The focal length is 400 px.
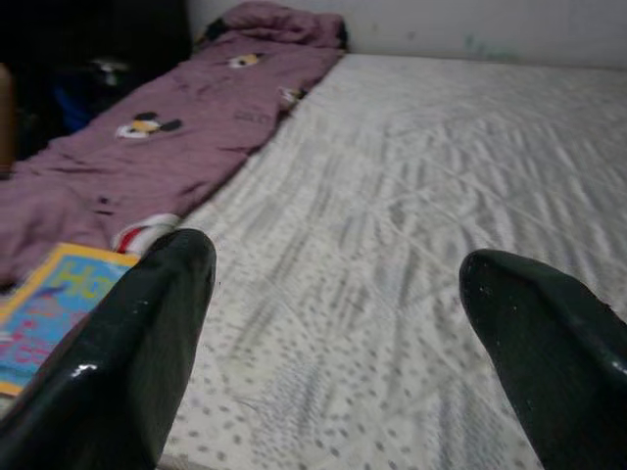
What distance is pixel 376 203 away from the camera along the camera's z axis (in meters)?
0.618

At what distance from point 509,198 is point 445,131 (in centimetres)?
25.4

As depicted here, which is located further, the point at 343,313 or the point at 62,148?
the point at 62,148

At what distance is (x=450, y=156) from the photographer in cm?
73.7

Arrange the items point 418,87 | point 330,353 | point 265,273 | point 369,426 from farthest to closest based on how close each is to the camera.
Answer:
point 418,87, point 265,273, point 330,353, point 369,426

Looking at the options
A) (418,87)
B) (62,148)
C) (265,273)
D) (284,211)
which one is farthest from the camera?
(418,87)

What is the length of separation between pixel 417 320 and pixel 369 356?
0.073 meters

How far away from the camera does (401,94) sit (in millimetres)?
998

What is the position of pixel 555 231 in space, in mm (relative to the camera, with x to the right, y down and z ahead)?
(339, -5, 556)

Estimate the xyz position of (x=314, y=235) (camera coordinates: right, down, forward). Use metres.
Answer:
(0.000, 0.001, 0.560)

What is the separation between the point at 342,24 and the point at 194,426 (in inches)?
47.85

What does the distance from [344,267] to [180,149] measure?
434mm

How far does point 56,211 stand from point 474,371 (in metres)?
0.539

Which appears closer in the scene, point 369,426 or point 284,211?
point 369,426

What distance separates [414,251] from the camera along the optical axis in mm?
527

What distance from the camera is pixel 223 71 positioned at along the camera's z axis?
42.40 inches

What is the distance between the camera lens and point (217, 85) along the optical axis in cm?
100.0

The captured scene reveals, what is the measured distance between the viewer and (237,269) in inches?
20.05

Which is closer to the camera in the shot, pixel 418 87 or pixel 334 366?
pixel 334 366

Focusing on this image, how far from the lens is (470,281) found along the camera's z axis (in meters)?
0.099

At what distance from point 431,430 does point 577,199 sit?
0.477 meters

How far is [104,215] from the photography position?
1.873ft

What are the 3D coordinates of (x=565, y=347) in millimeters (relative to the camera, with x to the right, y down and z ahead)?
(41, 18, 64)
